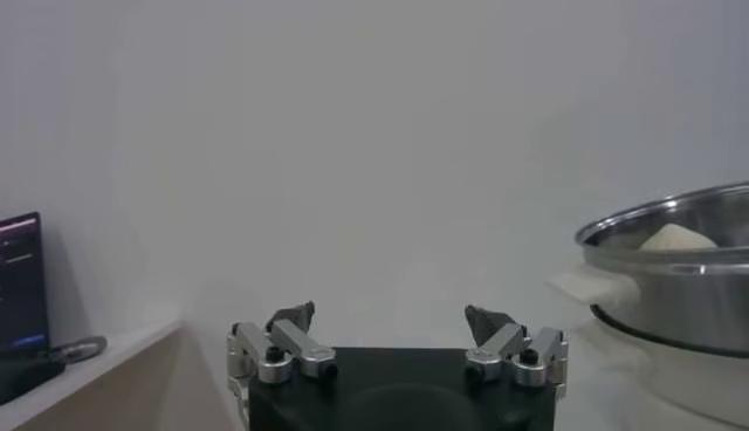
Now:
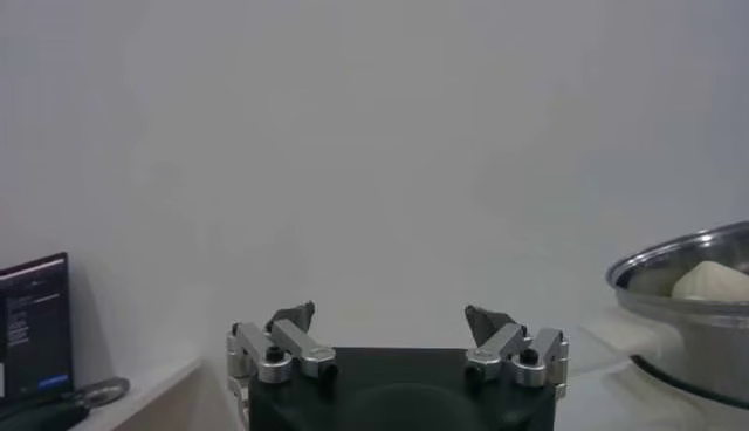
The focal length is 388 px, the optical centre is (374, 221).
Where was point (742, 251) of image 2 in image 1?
[705, 215]
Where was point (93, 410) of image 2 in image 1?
[68, 366]
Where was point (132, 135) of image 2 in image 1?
[106, 92]
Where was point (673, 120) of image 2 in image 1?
[652, 91]
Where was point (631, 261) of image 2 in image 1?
[600, 224]
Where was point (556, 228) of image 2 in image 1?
[533, 197]
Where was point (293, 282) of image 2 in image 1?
[272, 246]
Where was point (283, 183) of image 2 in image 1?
[263, 145]
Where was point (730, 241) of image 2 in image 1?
[694, 207]
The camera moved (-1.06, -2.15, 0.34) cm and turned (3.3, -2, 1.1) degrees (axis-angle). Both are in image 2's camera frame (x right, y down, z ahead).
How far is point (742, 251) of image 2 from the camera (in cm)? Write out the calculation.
Match in image 1: (705, 215)
Lens distortion: small
Without the rotation = (705, 215) rotated by (-3.3, 2, -1.1) degrees = (729, 231)
Parallax in y = 231 - 251 = -20 px
Pixels from centre = 231 - 221 = 10 px
Depth = (focal length · move down - pixels from centre · move ahead) / parallax = (388 · (-2.15) - 10 · 0.34) / (-20) = (-834.2 - 3.4) / (-20) = -837.6 / (-20) = 41.9 cm
